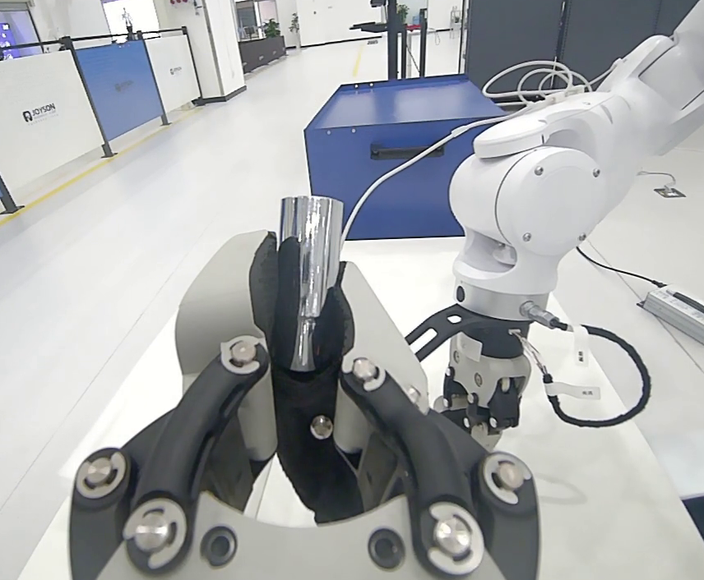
[request] Could you work out the distance between the surface at [162, 43] and the lock at [311, 274] (meters)? Round it.
[reply] 6.2 m
[request] In terms of distance from the camera, does the lock at [311, 274] exceed the surface at [151, 521]?
[reply] Yes
[request] If I'm looking through this camera, how far away is the surface at [515, 49] (meters)? Round it.
[reply] 3.4 m
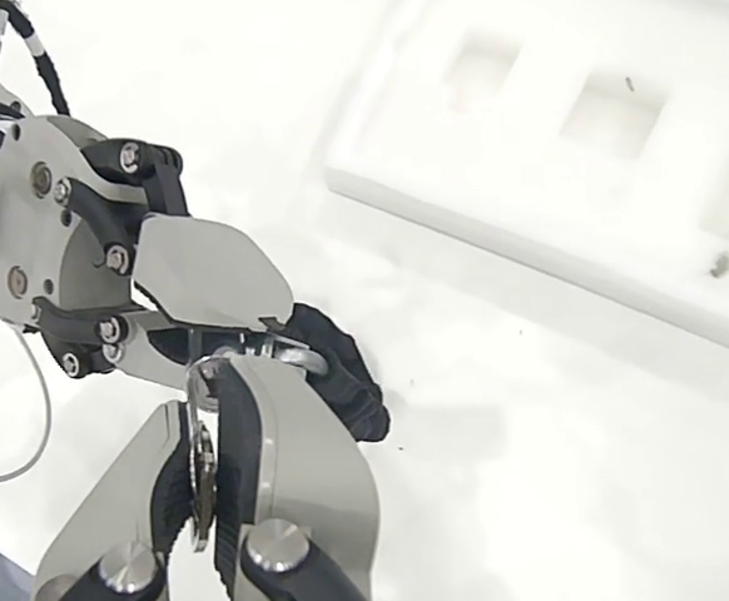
[request] Could you work out the distance between the white foam tray at [629, 140] and the surface at [75, 311] (meters)? Round it.
[reply] 0.4 m
[request] In terms of distance from the camera, does the surface at [692, 35] exceed the surface at [75, 311]?
[reply] Yes
[request] If I'm looking through this camera, how far away is the surface at [288, 304] (meters)? Round it.
[reply] 0.2 m
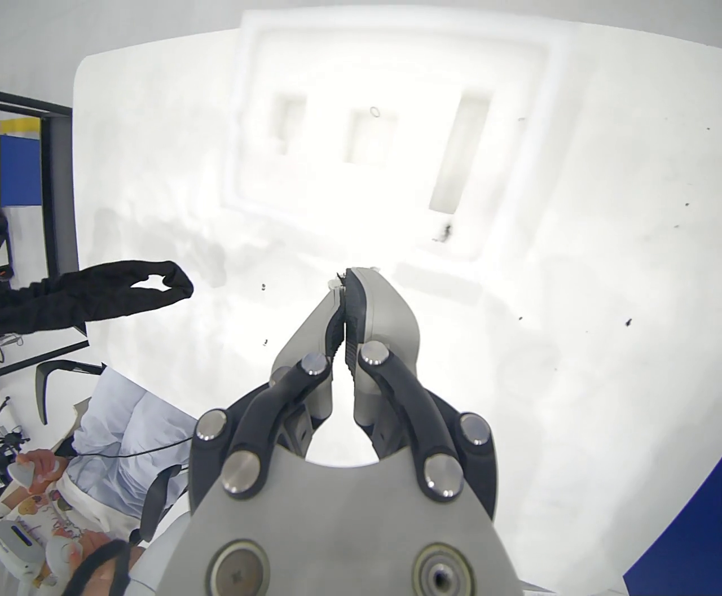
[request] Could you work out the distance between the surface at [322, 178] and the surface at [470, 342] (meters)? Round it.
[reply] 0.2 m
[request] If I'm looking through this camera, how far away is the surface at [252, 115] (meters)? Round it.
[reply] 0.3 m
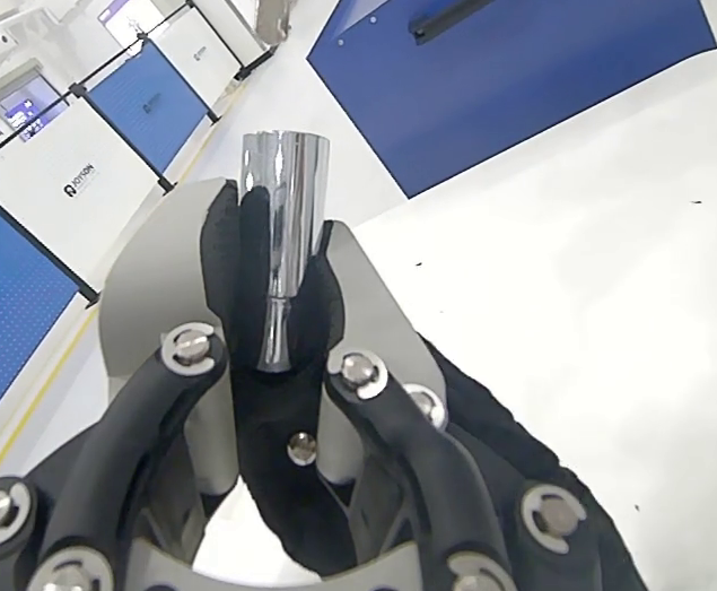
[request] Could you work out the distance between the surface at [192, 585] and the surface at [435, 77] (meters)? Round it.
[reply] 0.7 m
[request] If I'm looking through this camera, how far away is the chrome cylinder at [286, 206] (meters)? Round it.
[reply] 0.1 m
